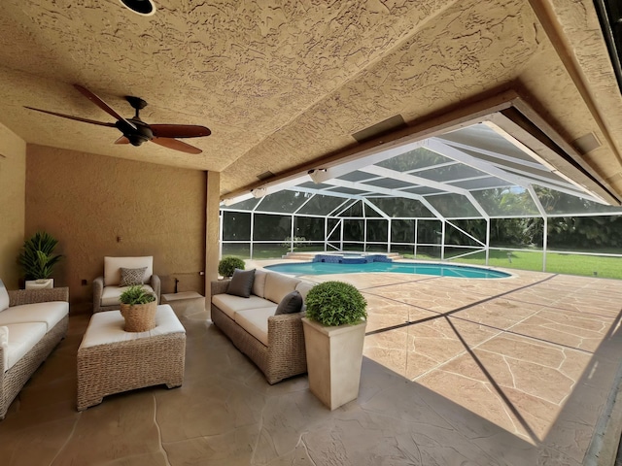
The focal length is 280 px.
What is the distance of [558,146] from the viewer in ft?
9.06

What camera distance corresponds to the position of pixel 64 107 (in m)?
3.08

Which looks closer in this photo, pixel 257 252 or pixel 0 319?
pixel 0 319

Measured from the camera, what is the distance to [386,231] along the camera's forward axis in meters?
16.6

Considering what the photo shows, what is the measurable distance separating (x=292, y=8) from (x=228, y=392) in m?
3.09

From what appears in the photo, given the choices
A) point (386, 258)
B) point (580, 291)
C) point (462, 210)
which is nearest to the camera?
point (580, 291)

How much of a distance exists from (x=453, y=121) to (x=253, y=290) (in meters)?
3.57

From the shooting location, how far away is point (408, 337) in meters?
4.15

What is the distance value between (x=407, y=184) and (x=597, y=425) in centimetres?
927

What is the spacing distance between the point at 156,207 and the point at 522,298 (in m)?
8.36

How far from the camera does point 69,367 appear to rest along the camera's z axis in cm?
304

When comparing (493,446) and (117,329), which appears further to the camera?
(117,329)

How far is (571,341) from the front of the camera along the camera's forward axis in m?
4.07

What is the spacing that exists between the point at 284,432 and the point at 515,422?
1930 mm

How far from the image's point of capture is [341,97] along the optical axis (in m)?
2.87

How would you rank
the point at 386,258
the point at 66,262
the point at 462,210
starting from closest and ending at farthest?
the point at 66,262, the point at 462,210, the point at 386,258

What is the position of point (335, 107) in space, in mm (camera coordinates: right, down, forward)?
(271, -1377, 3059)

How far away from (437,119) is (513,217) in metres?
11.4

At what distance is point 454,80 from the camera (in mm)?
2252

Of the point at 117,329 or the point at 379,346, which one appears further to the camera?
the point at 379,346

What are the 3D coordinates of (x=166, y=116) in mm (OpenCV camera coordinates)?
(-1692, -1362, 3277)

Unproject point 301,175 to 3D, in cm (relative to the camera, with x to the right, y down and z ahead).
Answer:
(-17, -107, 518)

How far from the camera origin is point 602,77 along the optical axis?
6.38ft
